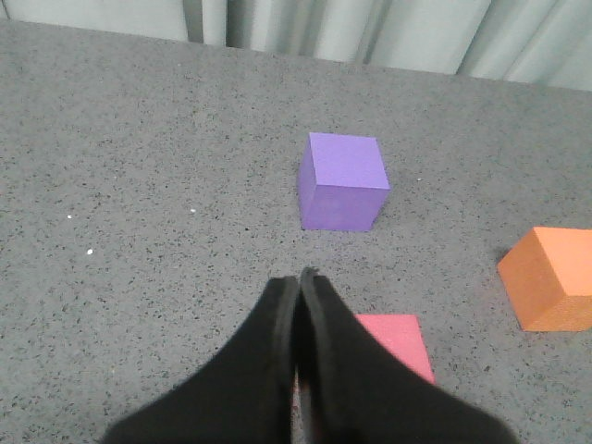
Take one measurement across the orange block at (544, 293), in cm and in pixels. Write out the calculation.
Actual span: about 8.2 cm
Edge pixels: (544, 228), (544, 330)
Apparent span = 330 - 228 = 102 px
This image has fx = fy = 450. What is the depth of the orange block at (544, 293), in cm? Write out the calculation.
Depth = focal length * actual span / apparent span = 450 * 8.2 / 102 = 36.2 cm
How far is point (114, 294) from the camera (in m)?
0.33
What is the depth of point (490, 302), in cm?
38.1
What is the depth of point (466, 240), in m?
0.42
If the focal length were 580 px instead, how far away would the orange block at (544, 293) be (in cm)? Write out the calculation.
Depth = focal length * actual span / apparent span = 580 * 8.2 / 102 = 46.6 cm
